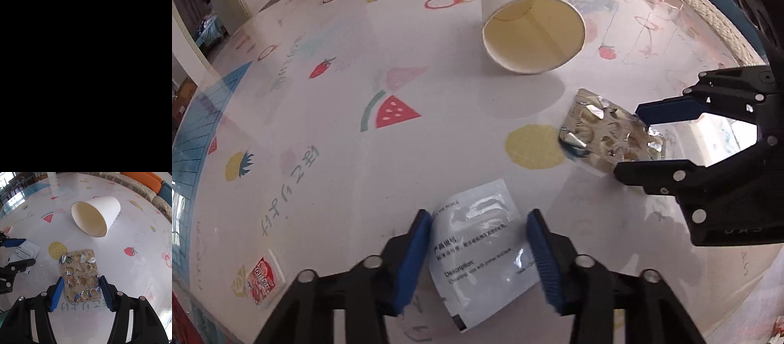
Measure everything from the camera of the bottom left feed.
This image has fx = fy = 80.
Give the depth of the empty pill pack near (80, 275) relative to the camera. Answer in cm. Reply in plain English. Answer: It's roughly 11.7 cm from the lens.
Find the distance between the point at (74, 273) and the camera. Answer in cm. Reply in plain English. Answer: About 11.8 cm from the camera.
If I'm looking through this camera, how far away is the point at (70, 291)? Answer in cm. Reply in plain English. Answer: 11.0 cm.
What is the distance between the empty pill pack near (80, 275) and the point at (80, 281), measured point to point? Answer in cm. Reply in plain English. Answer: Around 0.9 cm.
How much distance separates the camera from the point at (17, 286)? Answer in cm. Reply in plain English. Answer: Depth: 10.9 cm.
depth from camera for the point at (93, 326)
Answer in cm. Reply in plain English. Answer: About 9.4 cm.
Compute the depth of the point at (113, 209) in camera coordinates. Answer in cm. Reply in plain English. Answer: The camera is 11.4 cm from the point at (113, 209).
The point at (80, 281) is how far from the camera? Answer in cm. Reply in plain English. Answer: I'd say 11.4 cm.
